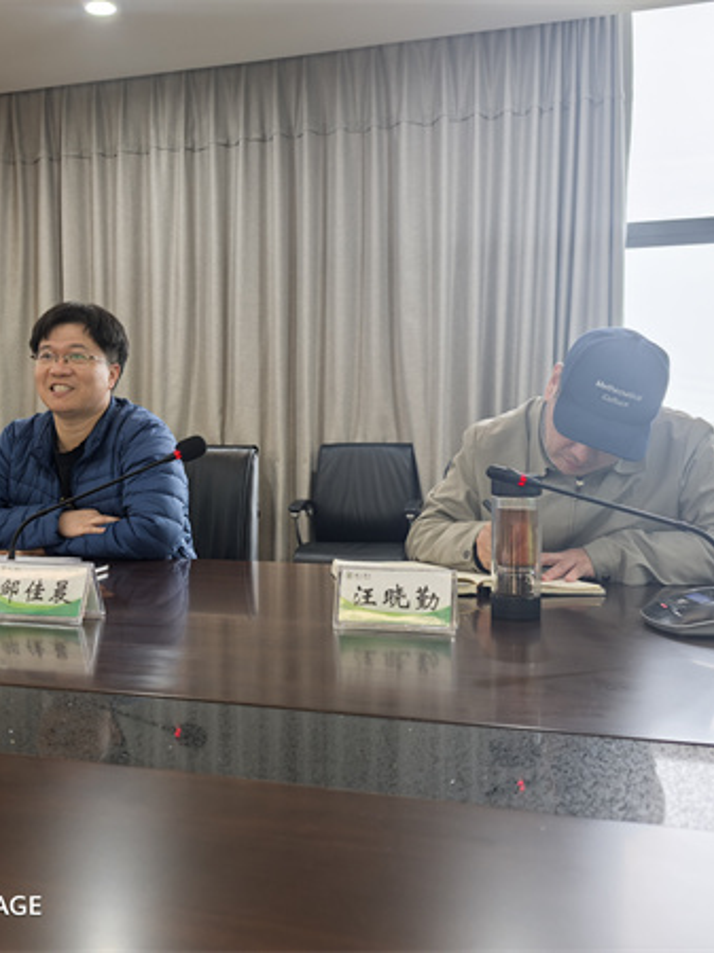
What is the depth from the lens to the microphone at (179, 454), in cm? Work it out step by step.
Edges: (8, 545), (202, 439)
Real span parallel to the image plane ~ 33.6 cm
Apparent span = sqrt((202 - 8)**2 + (545 - 439)**2) = 221 px
Focal length ~ 990 px
Depth = focal length * real span / apparent span = 990 * 33.6 / 221 = 150.5 cm
